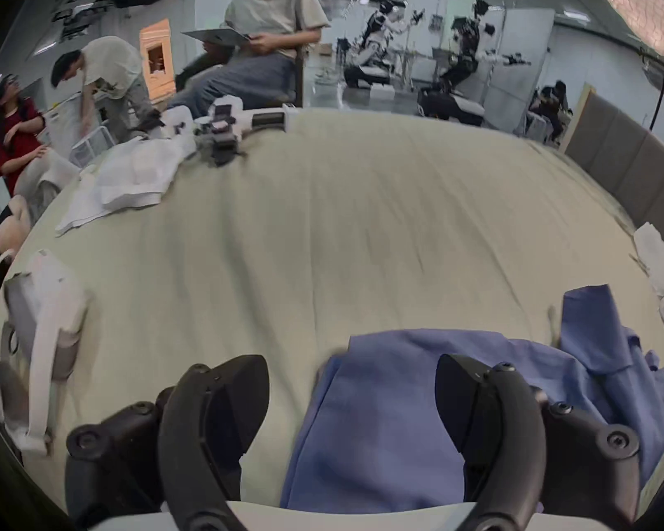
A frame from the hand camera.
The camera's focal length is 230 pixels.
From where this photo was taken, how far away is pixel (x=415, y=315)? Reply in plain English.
Along the camera's viewing axis, pixel (x=415, y=315) is 0.195 m out.
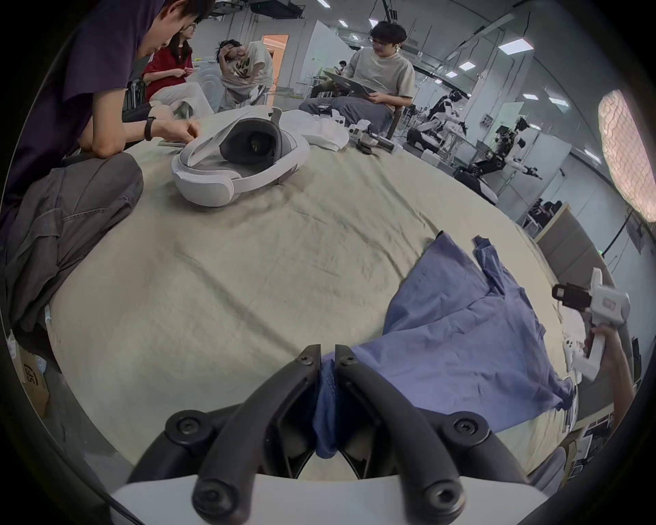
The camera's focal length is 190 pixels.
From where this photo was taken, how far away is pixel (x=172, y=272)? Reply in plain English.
Along the camera's viewing axis, pixel (x=172, y=272) is 0.180 m out.
